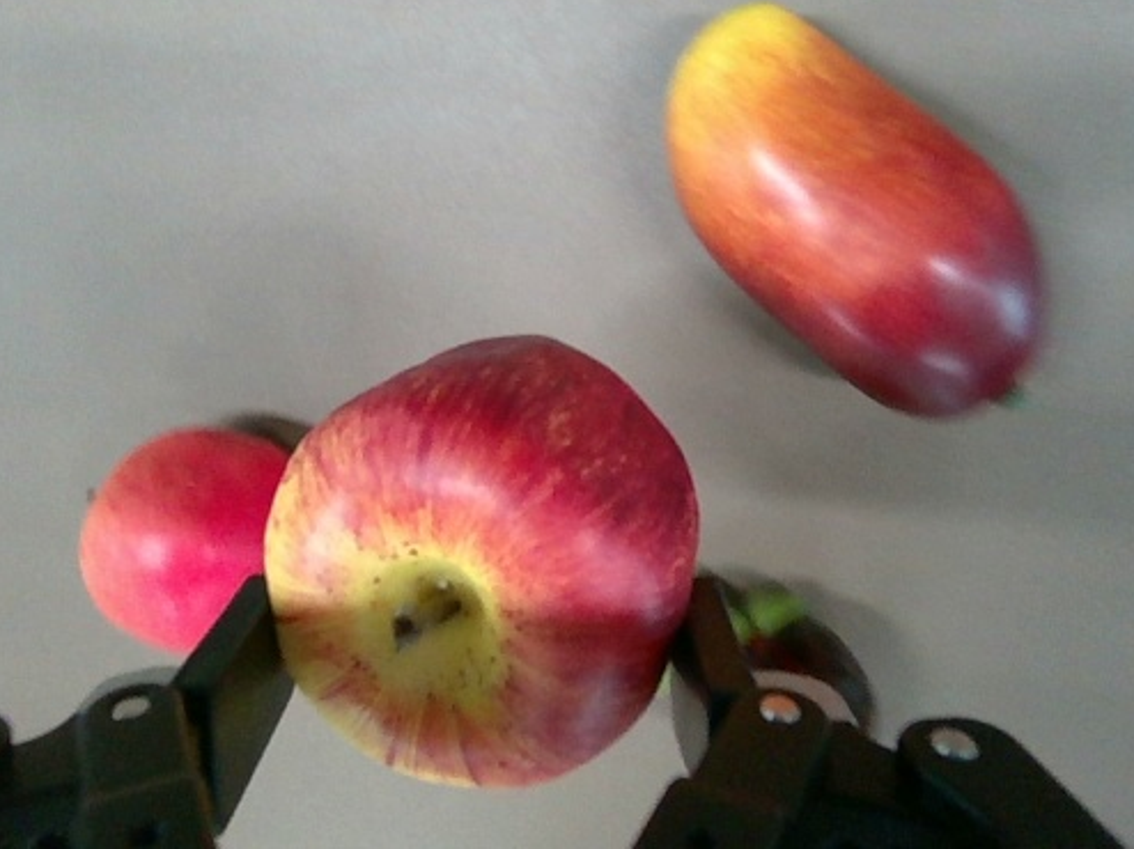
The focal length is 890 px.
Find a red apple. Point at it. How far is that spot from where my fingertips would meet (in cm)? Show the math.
Where the fingertips would meet: at (479, 644), depth ~ 16.4 cm
Red apple: at (177, 515), depth ~ 28.4 cm
Ahead = object depth - fingertip depth = 28.4 - 16.4 = 12.0 cm
Right of the fingertips ~ -10.4 cm
Down from the fingertips ~ 0.4 cm
Straight-line distance = sqrt(ahead**2 + right**2 + down**2) = sqrt(12.0**2 + (-10.4)**2 + 0.4**2) = 15.9 cm
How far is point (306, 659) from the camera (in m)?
0.14
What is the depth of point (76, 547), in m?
0.38
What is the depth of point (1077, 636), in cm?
27.1
